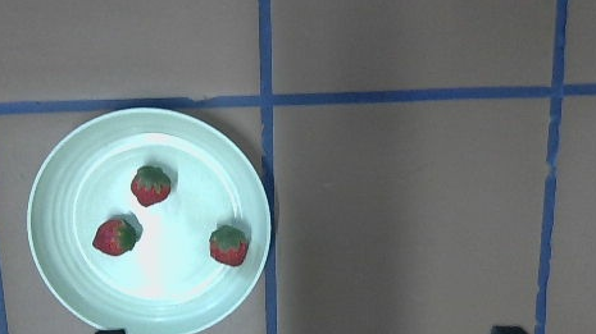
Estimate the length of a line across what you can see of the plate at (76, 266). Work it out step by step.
Real size ≈ 19.9 cm
Edges: (32, 188), (265, 260)
Size in the image = √((265 - 32)² + (260 - 188)²) = 244 px
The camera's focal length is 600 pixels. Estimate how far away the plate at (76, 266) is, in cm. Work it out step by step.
Depth = focal length × real size / size in the image = 600 × 19.9 / 244 = 48.9 cm
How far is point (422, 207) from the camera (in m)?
0.512
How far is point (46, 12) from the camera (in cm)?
47.9
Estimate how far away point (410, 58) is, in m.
0.487
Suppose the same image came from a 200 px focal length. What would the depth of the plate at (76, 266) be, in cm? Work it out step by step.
Depth = focal length × real size / size in the image = 200 × 19.9 / 244 = 16.3 cm
